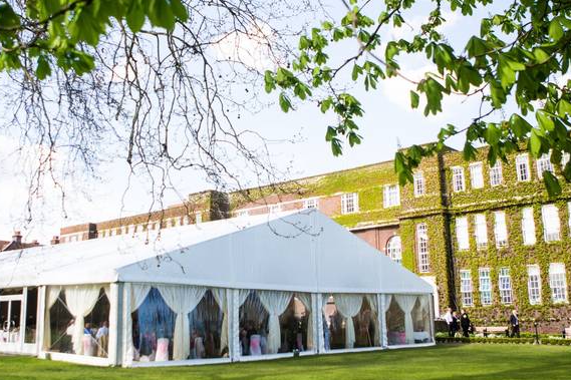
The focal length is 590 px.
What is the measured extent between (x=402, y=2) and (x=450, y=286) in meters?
31.2

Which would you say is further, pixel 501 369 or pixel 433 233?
pixel 433 233

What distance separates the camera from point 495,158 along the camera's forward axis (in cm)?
468

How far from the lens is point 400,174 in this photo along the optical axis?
479 cm

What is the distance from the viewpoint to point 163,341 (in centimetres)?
1534

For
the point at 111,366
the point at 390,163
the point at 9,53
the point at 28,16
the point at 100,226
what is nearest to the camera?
the point at 9,53

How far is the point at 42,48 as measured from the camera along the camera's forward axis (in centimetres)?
318

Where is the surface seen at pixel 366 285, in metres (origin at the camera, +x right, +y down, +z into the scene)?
(2.87, 3.37, 21.81)

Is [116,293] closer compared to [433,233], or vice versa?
[116,293]

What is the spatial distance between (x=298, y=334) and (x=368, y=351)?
325 cm

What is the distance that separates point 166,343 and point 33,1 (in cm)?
1320

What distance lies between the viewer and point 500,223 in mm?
34271

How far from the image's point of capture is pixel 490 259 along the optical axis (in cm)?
3436

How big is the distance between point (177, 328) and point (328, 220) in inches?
274

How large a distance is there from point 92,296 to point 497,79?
13.5 m

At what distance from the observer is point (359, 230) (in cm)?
4080

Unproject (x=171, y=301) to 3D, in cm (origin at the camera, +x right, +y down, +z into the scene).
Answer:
(-300, 289, 1560)

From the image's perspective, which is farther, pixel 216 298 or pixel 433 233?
pixel 433 233

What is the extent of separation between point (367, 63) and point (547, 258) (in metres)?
30.2

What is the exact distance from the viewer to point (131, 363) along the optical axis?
571 inches

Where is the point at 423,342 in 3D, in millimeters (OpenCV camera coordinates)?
(5507, 6070, 24828)

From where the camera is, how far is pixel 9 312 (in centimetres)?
1805

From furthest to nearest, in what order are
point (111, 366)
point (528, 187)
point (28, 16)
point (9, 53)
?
point (528, 187), point (111, 366), point (28, 16), point (9, 53)
